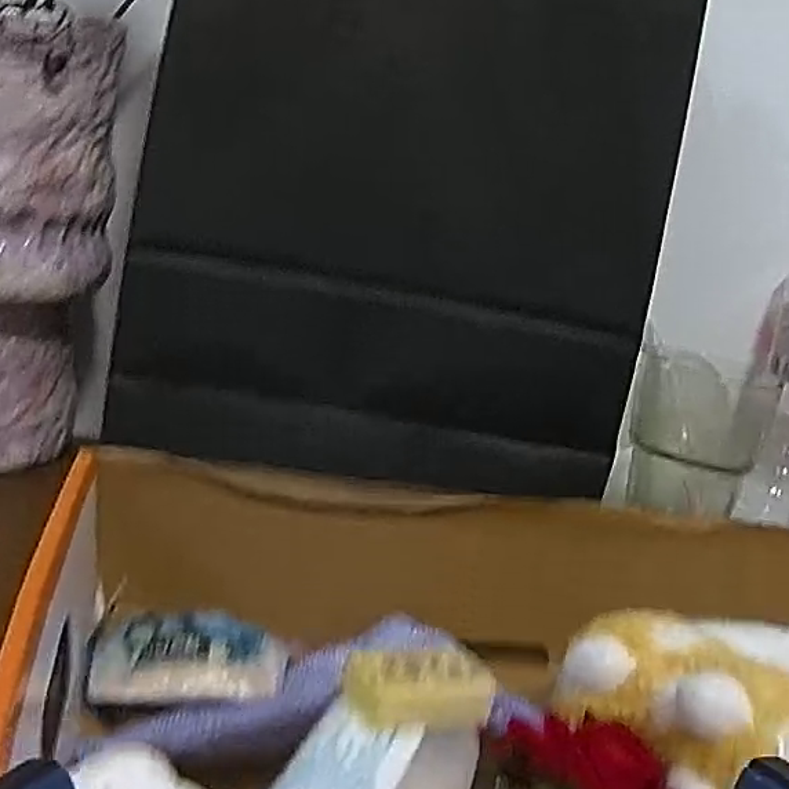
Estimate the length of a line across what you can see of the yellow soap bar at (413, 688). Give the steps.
Physical span ~ 3.7 cm
Opposite edges: (342, 688), (495, 688)
Span in the image = 495 - 342 = 153 px
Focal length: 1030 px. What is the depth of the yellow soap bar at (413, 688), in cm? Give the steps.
Depth = focal length * physical span / span in the image = 1030 * 3.7 / 153 = 24.9 cm
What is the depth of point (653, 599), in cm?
42.1
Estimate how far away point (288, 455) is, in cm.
50.3
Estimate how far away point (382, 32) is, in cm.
44.6
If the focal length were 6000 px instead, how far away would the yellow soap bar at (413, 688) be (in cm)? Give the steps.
Depth = focal length * physical span / span in the image = 6000 * 3.7 / 153 = 145.1 cm
